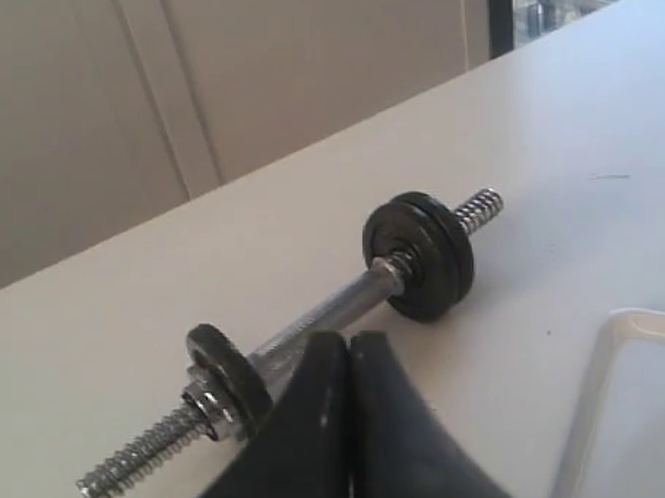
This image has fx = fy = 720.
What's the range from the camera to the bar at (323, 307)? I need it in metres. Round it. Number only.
0.49
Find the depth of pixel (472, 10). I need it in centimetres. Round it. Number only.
102
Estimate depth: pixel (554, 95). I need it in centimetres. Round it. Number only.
78
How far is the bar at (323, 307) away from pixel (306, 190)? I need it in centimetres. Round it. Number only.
24
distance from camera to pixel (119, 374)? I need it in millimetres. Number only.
550
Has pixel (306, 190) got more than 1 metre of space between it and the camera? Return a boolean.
false
